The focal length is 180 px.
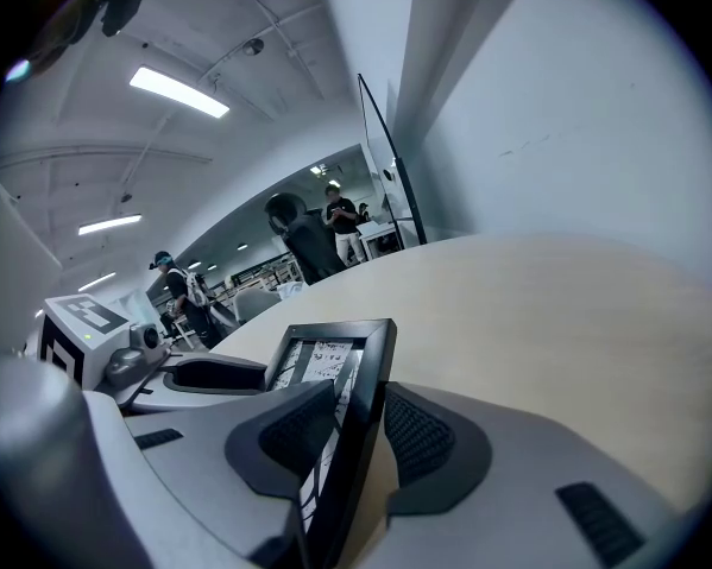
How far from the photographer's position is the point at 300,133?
8.367 feet

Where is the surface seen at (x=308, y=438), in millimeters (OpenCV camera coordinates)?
(-25, 81, 74)

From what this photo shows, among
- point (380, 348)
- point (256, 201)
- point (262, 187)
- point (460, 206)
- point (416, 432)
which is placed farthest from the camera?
point (256, 201)

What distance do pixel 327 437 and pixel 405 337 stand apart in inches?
6.16

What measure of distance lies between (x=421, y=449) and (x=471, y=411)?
0.030 m

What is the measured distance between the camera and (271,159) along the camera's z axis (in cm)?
273.8

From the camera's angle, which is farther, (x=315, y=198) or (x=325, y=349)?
(x=315, y=198)

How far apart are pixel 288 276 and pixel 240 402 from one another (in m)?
4.849

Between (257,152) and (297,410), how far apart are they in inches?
160.00

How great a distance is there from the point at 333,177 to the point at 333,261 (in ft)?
13.117

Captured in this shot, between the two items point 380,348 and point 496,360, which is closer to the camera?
point 380,348

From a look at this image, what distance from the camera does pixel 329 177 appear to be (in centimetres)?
391.9

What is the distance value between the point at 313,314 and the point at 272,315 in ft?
0.653

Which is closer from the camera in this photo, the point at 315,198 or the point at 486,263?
the point at 486,263

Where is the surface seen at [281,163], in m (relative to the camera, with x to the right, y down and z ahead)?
(-1.354, -2.198, 2.763)

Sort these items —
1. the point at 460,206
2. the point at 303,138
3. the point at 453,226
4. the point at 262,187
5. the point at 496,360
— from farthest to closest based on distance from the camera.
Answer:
1. the point at 262,187
2. the point at 303,138
3. the point at 453,226
4. the point at 460,206
5. the point at 496,360

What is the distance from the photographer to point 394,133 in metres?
1.251

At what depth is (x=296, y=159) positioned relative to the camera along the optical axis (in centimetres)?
273.9

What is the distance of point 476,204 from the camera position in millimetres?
775

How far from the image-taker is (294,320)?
0.425 meters

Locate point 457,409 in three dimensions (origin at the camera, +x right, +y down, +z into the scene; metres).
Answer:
(0.045, 0.056, 0.063)

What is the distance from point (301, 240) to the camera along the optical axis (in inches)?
35.75

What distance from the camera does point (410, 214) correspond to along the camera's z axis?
1057 millimetres
